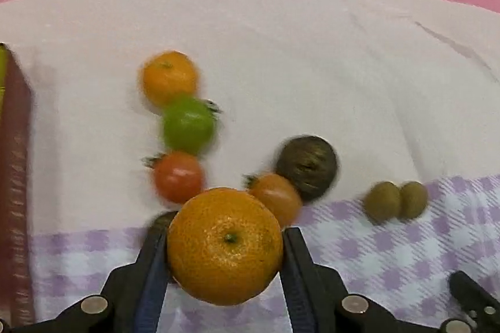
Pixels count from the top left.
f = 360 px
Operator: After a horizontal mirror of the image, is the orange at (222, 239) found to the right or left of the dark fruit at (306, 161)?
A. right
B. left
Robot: A
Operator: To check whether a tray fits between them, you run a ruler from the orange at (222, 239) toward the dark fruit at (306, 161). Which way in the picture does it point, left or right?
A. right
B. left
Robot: A
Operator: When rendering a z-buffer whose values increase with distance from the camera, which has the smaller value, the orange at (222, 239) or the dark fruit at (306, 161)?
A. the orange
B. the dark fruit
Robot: A
